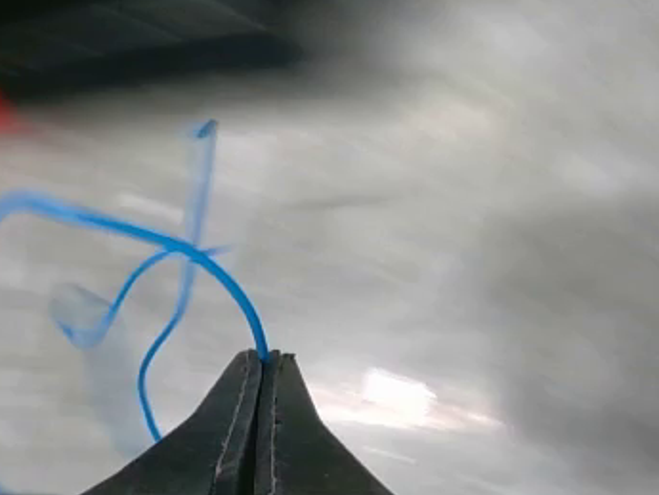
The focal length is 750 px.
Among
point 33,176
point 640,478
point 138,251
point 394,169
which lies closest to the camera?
point 640,478

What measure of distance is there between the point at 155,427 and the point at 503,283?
0.426 feet

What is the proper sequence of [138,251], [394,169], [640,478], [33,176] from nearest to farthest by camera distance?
[640,478], [394,169], [138,251], [33,176]

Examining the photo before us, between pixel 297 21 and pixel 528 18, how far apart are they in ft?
0.221

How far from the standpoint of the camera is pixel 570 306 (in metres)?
0.196

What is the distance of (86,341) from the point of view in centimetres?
26.7

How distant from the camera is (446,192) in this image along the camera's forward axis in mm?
208

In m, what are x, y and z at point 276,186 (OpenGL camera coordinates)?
(-0.017, 0.019, -0.231)

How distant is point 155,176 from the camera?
0.251m

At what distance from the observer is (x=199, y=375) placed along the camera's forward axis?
0.807 feet

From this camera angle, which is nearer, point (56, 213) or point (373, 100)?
point (373, 100)

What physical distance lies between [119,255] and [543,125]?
146mm

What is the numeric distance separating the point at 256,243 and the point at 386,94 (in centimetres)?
6.1

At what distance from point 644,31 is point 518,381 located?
0.093 metres

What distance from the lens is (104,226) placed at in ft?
0.857

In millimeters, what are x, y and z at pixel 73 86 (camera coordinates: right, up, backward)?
(-79, 49, -228)

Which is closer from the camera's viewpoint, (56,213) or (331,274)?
(331,274)

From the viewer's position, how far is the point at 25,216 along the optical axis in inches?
10.93

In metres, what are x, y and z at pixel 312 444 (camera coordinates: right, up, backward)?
(-0.002, -0.026, -0.096)

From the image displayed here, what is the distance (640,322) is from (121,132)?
173 mm

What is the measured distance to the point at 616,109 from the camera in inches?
7.46

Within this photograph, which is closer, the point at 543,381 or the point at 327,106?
the point at 543,381

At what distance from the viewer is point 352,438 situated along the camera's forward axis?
0.223 meters
